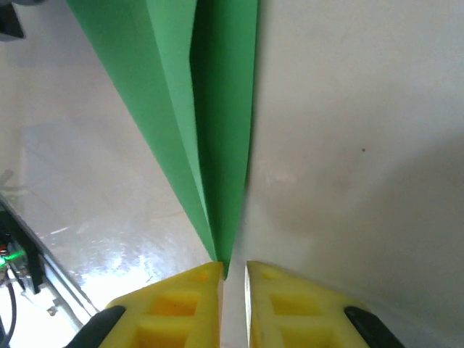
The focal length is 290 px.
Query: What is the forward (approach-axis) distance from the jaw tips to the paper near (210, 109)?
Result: 1.2 cm
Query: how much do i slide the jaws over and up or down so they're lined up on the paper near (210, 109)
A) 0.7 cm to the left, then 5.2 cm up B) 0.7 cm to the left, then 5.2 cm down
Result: A
